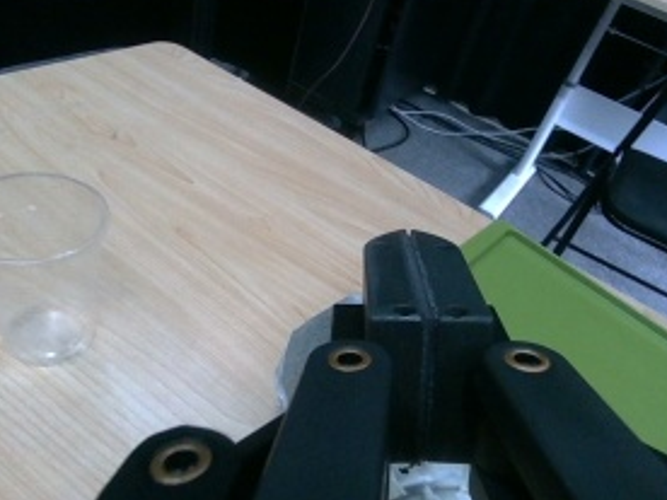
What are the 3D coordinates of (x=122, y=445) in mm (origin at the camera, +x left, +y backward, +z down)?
(113, -285, 105)

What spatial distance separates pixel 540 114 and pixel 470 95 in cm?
30.4

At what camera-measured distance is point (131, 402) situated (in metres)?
0.305

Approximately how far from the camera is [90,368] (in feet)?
1.031

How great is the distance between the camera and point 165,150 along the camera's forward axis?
0.497 m

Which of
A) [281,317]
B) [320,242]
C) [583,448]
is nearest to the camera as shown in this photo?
[583,448]

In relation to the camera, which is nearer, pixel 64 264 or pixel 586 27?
pixel 64 264

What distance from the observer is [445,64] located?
2208 mm

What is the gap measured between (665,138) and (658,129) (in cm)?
3.7

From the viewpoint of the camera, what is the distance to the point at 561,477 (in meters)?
0.051

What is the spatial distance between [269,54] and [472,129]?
0.915 meters

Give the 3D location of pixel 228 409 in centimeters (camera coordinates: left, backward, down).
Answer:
(6.2, -31.6, 9.5)

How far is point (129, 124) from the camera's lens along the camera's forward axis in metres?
0.517

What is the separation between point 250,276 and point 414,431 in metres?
0.329

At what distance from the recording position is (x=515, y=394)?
0.064 metres

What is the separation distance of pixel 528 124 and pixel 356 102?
824 millimetres

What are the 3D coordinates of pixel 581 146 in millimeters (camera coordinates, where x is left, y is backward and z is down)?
(-972, -2018, -408)

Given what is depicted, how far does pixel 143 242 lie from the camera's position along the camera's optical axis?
402 millimetres

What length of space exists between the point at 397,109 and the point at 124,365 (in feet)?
6.596

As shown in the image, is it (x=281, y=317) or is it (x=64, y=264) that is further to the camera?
(x=281, y=317)

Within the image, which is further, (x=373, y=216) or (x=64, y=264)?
(x=373, y=216)

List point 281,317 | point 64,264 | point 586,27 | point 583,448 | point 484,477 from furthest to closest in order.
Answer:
point 586,27 → point 281,317 → point 64,264 → point 484,477 → point 583,448

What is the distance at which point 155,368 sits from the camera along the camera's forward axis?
1.064 feet
